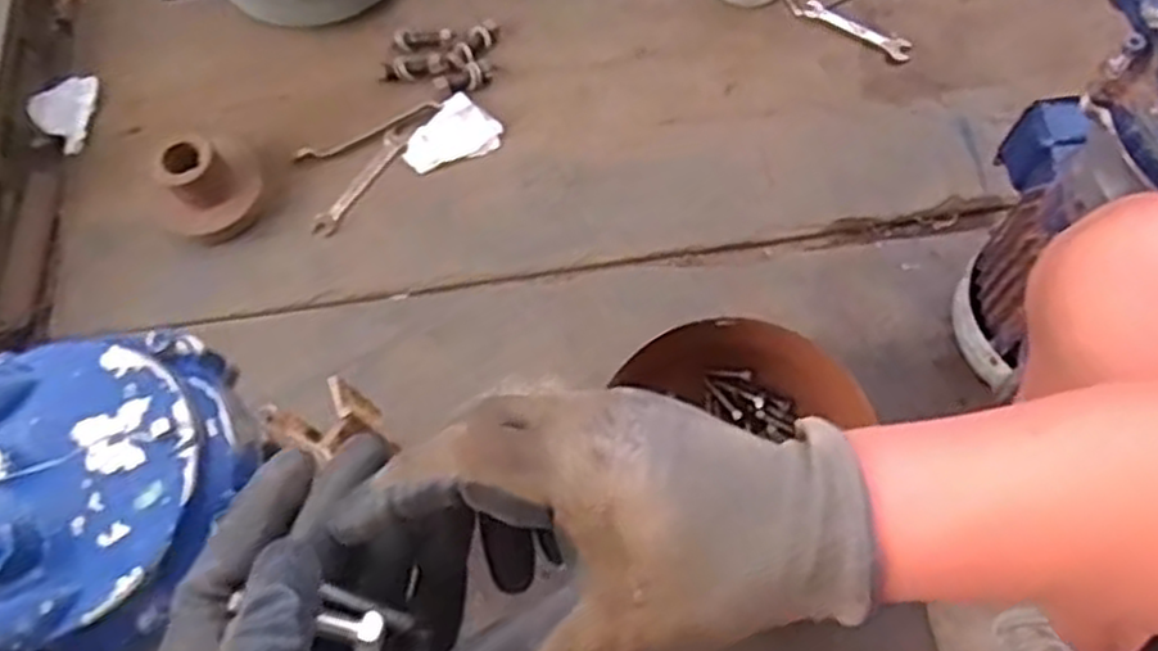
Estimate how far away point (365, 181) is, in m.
1.028
